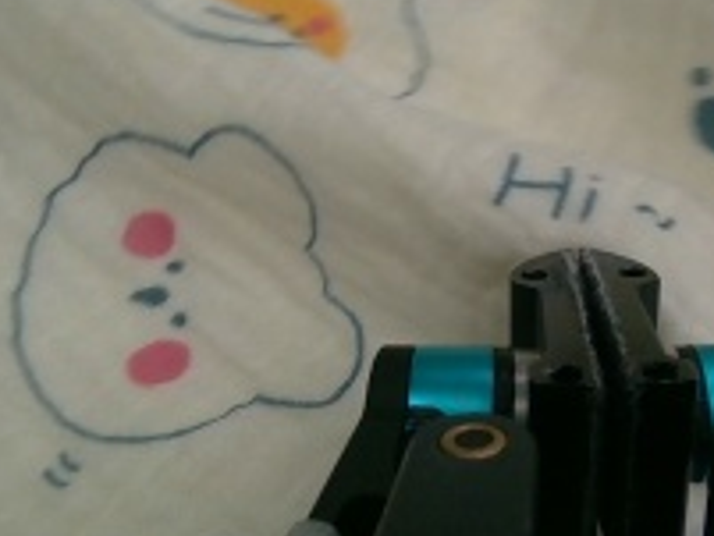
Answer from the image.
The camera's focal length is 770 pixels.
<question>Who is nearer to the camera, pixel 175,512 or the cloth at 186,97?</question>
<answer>Pixel 175,512.</answer>
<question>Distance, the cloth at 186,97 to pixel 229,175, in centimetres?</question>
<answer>1.5 centimetres.</answer>
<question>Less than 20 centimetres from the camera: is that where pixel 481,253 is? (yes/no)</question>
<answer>Yes.</answer>
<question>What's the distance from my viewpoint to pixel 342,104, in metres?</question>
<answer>0.118 metres.</answer>
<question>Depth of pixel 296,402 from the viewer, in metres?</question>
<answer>0.102 metres.</answer>
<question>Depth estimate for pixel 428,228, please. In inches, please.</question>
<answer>4.3 inches.</answer>
